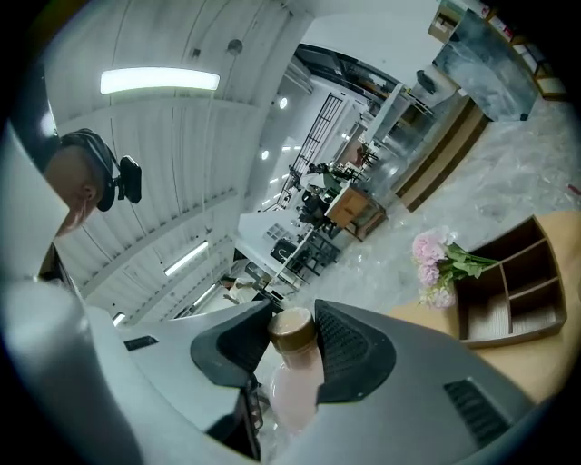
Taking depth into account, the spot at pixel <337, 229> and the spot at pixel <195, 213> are 284.4 centimeters apart.
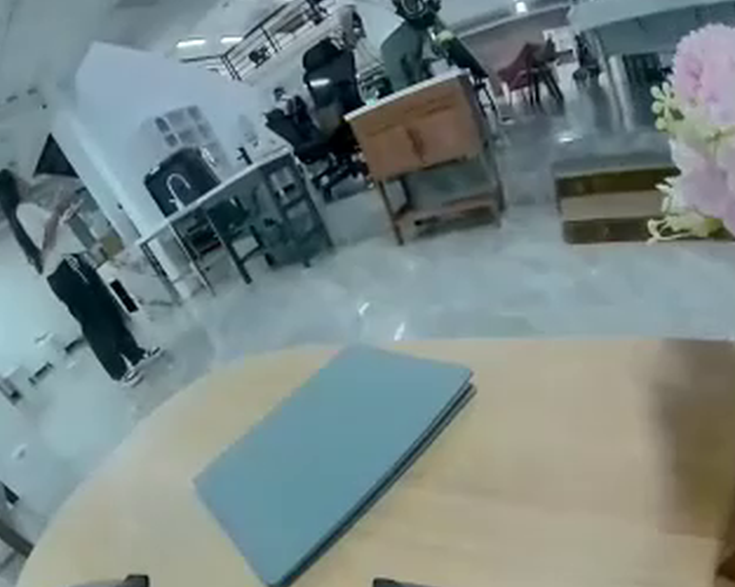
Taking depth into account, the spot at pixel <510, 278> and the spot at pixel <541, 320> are 31.6 centimeters apart.
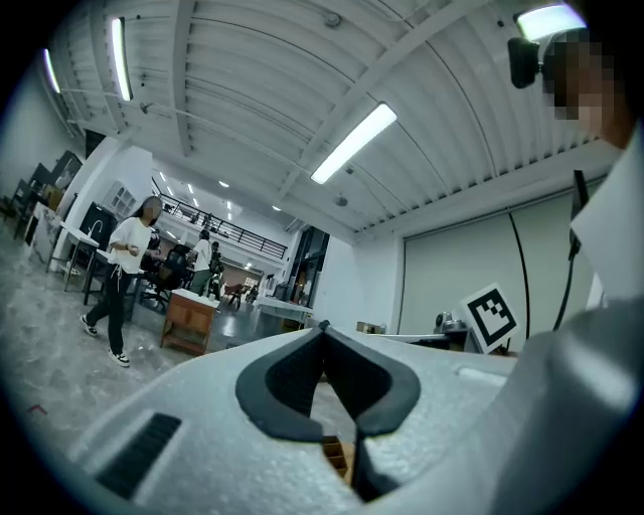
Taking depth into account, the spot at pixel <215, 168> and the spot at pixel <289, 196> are 139.7 centimeters apart.
